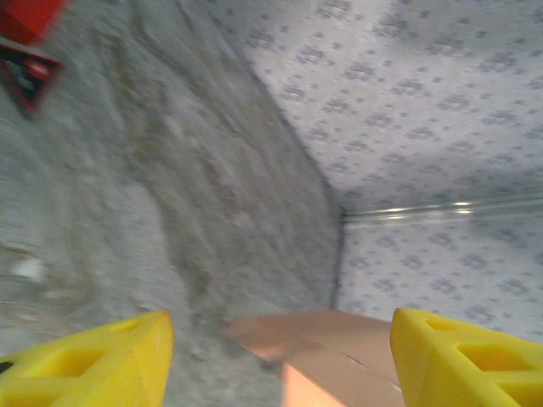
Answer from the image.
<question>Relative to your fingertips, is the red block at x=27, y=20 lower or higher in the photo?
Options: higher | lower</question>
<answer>higher</answer>
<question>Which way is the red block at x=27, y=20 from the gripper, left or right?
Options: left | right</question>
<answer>left</answer>
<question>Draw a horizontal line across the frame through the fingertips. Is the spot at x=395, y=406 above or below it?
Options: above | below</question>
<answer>below</answer>
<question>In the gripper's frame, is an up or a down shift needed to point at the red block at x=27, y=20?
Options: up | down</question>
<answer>up</answer>
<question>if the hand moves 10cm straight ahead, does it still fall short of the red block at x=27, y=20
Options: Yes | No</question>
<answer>Yes</answer>
